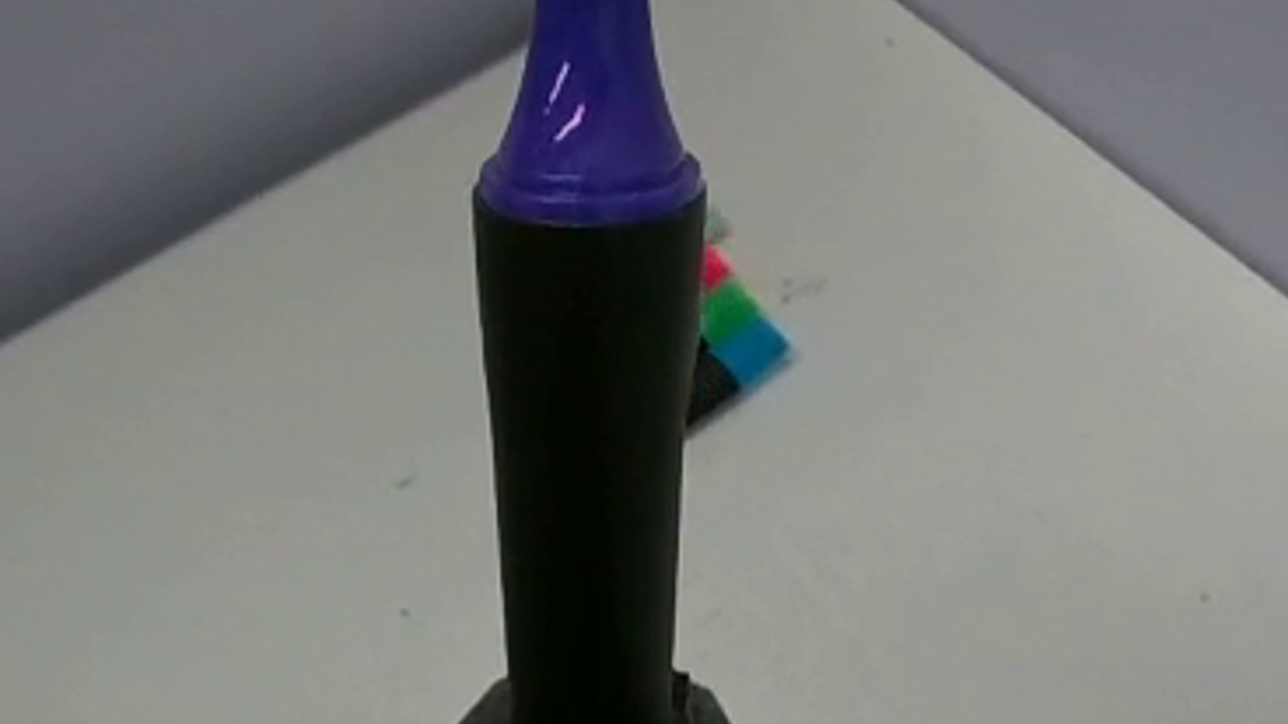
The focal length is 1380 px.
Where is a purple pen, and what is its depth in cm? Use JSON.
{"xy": [589, 201], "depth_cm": 9.3}
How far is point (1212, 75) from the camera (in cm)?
61.8
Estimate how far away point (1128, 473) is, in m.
0.61
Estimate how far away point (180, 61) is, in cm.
73.4
